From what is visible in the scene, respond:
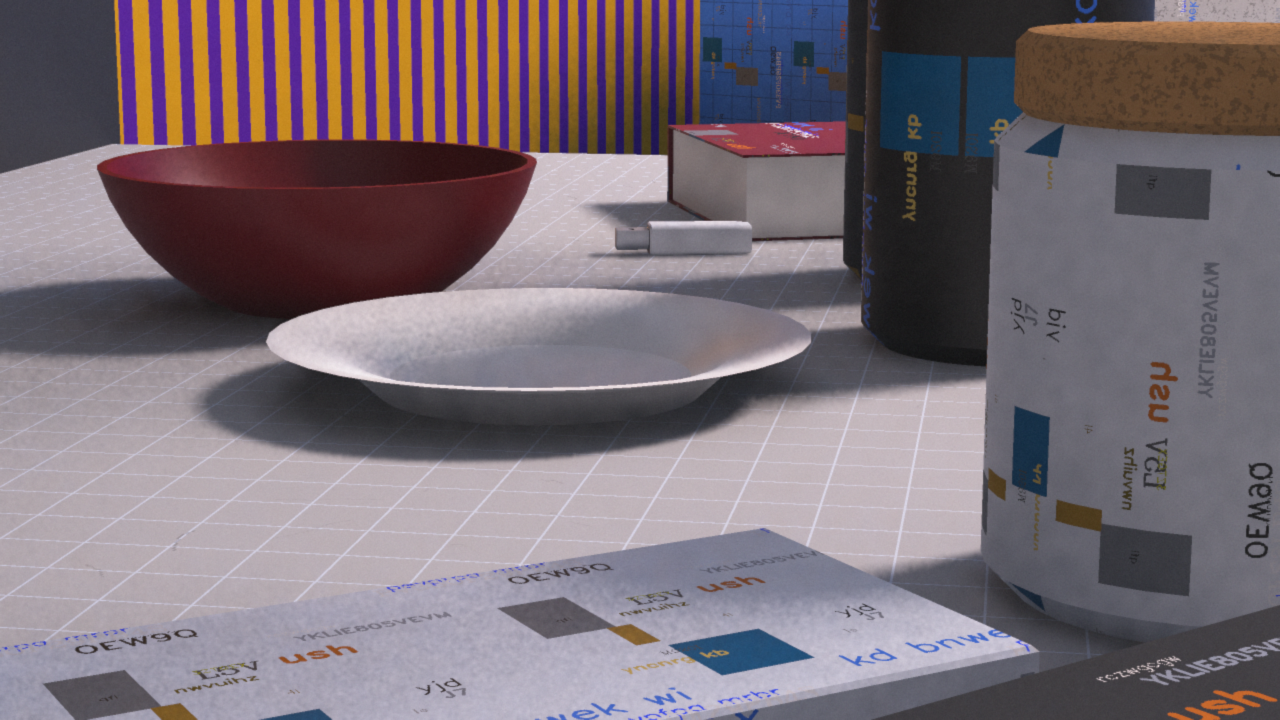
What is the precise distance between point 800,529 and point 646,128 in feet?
13.10

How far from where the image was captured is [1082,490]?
1.276 ft

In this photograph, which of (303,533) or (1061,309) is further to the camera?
(303,533)

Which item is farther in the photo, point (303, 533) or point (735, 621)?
point (303, 533)

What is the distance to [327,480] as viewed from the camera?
0.50 metres

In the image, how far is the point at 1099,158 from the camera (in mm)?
378

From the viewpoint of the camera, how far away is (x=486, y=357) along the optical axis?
61.7 cm

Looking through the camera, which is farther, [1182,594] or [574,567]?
[1182,594]

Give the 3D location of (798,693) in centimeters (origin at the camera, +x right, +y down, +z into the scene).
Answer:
(2.1, 4.4, 29.6)

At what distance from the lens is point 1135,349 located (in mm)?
378

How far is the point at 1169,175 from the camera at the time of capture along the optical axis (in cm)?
37.0

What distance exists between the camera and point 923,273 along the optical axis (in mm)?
624

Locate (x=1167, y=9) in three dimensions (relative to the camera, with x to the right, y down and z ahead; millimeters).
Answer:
(707, -470, 3023)

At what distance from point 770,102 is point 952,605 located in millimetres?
4093

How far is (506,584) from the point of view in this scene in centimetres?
34.3

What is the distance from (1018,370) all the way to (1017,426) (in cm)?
1.0

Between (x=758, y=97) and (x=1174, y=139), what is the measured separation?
4136mm
